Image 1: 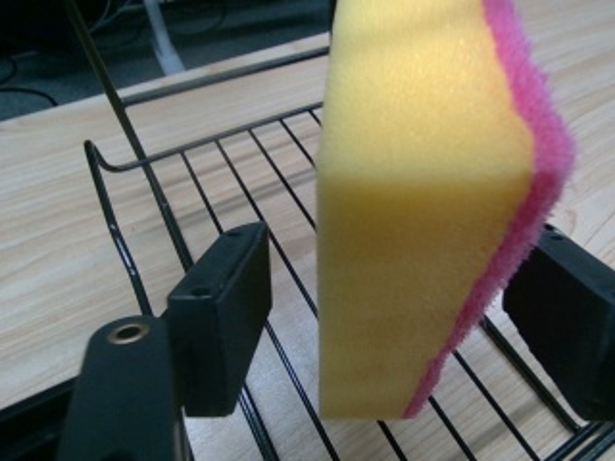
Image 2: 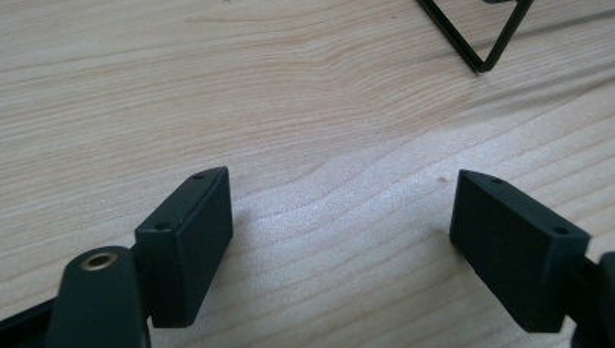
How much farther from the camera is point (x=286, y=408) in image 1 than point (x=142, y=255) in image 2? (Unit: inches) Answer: 4.1 inches.
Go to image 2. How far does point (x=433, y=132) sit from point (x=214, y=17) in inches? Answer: 4.5 inches.
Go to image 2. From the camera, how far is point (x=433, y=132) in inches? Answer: 4.9 inches.
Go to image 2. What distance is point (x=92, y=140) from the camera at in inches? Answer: 4.8 inches.
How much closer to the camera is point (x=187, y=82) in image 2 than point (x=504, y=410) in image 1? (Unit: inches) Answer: 1.0 inches.
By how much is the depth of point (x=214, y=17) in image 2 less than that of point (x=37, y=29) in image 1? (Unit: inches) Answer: 40.8 inches.
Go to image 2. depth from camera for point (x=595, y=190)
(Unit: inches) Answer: 4.4 inches.
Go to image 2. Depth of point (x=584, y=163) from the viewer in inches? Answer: 4.6 inches.
